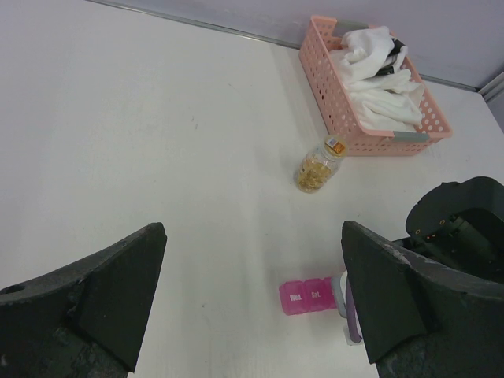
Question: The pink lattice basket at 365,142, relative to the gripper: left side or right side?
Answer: It's right for the pink lattice basket at 365,142.

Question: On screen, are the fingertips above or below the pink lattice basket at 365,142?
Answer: In the camera image, the fingertips are below the pink lattice basket at 365,142.

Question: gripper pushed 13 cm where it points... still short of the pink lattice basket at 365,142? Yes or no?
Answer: Yes.

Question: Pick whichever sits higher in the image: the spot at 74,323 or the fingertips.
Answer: In the image, the fingertips appear higher than the spot at 74,323.

